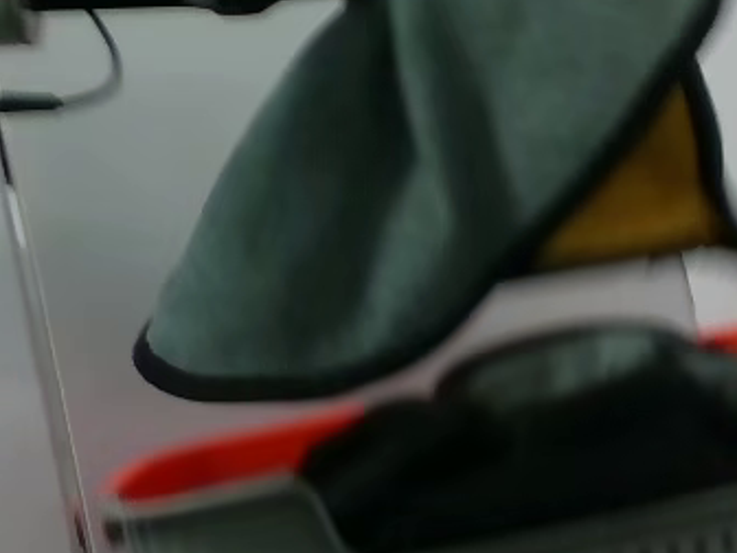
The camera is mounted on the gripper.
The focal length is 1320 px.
1. Figure out whether the point at (672, 376) or the towel at (470, 113) is nearer the camera.
The towel at (470, 113).
2. how far is the towel at (470, 113) from the point at (169, 213) in real life
Roughly is fine. Write numbers in words.
Three hundred forty-six millimetres.
3. At what distance from the camera does the point at (665, 459) appear? Roughly is fine. Write numbers in words.
Five hundred two millimetres.
4. From where this photo was taken, how far away is the point at (424, 492)? Roughly is fine. Write numbers in words.
Five hundred three millimetres.
5. How far does the point at (567, 295) lie from the point of view of this shot? Roughly is fine. Write numbers in words.
Eight hundred thirty-three millimetres.
